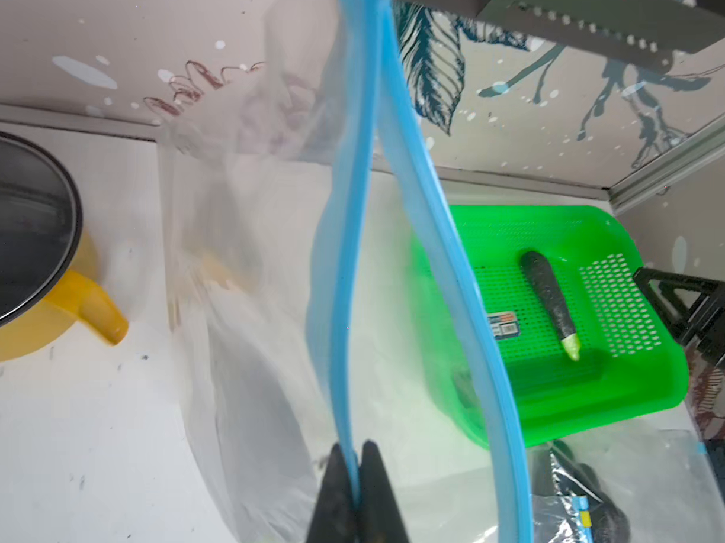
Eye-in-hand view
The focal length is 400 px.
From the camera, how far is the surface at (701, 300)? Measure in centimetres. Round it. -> 38 cm
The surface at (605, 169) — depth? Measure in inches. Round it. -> 30 in
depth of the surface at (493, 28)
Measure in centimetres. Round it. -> 47 cm
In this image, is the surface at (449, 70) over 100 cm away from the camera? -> no
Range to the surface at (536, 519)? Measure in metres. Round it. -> 0.47 m
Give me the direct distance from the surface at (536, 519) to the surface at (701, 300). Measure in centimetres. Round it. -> 27 cm
